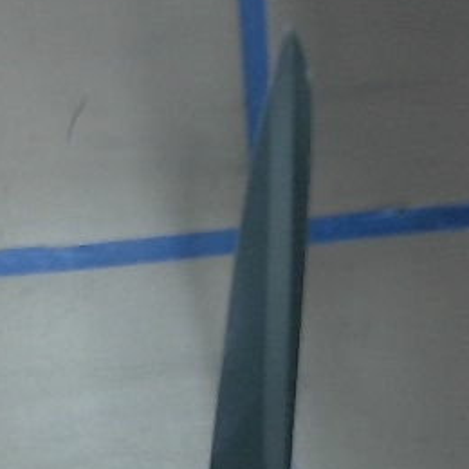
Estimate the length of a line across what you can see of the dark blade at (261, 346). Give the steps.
Actual size ≈ 1.2 cm
Opposite edges: (225, 344), (295, 349)
Size in pixels = √((295 - 225)² + (349 - 344)²) = 70 px
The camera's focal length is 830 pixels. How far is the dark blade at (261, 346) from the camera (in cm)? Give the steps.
Depth = focal length × actual size / size in pixels = 830 × 1.2 / 70 = 14.2 cm
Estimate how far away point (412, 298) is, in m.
0.313
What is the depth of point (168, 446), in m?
0.330
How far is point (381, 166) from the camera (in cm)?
30.3
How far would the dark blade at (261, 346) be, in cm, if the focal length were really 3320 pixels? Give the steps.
Depth = focal length × actual size / size in pixels = 3320 × 1.2 / 70 = 56.9 cm
